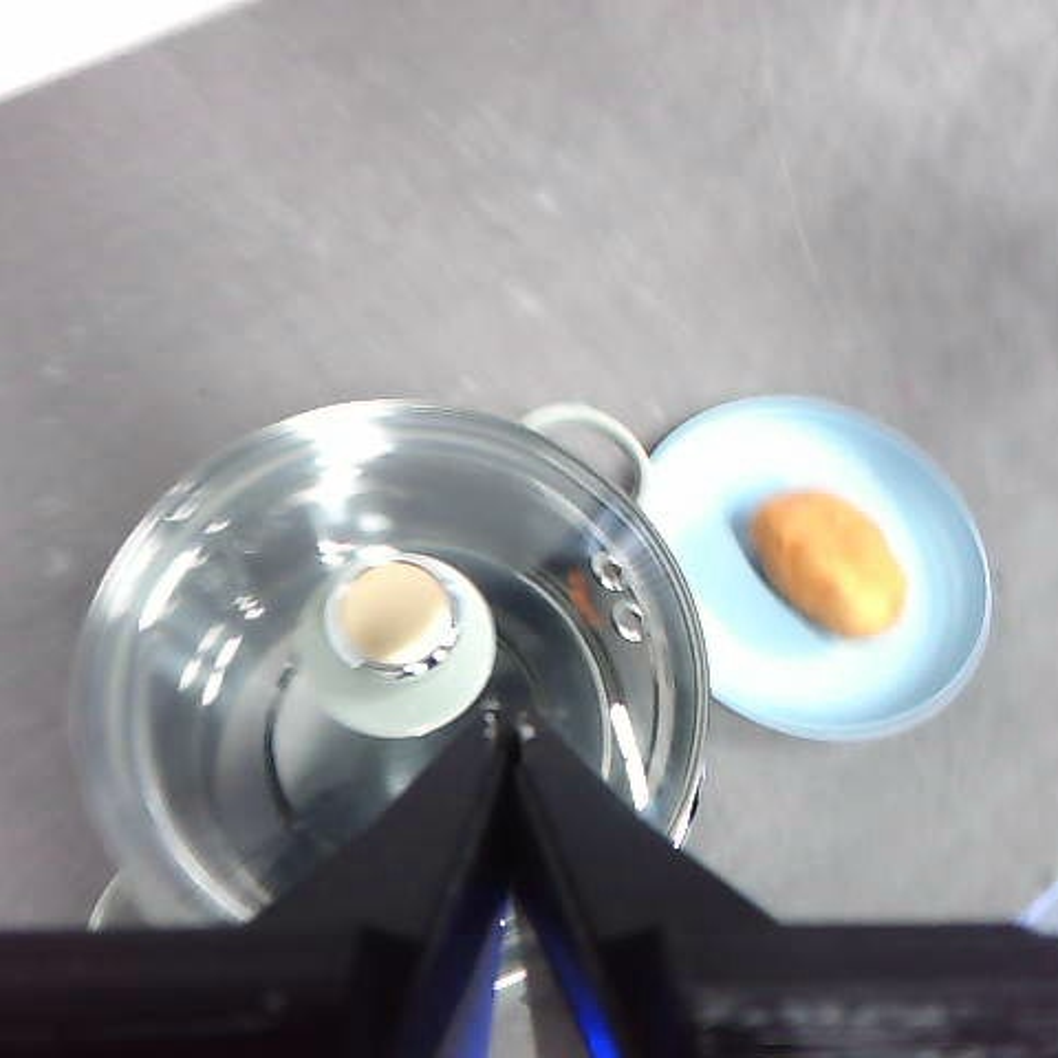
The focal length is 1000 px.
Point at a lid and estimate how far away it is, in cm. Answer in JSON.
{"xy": [382, 571], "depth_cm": 35.0}
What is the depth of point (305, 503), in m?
0.437
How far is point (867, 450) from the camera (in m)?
0.604
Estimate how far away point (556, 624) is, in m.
0.448
